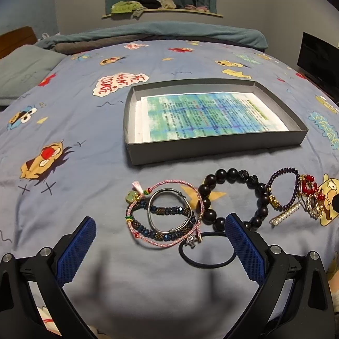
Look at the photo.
### Depth estimate for the bedspread at x=82, y=130, please. Report lengths in millimeters. Number only.
253

### What's the distance from my viewpoint to the surface at x=292, y=111? Report lengths in millimeters. Number only.
223

### Depth check: is the grey box at x=213, y=148 in front of the printed sheet at x=213, y=114 from the camera's point of view? Write 1 for yes and 0 for no.
1

### Quick check: how far is the surface at x=76, y=191 from the bedspread at x=82, y=130? Report lengths in millimeters. Number only.
136

### How far off is the surface at x=153, y=208 from whoever took this picture? Report lengths in millimeters. Number only.
168

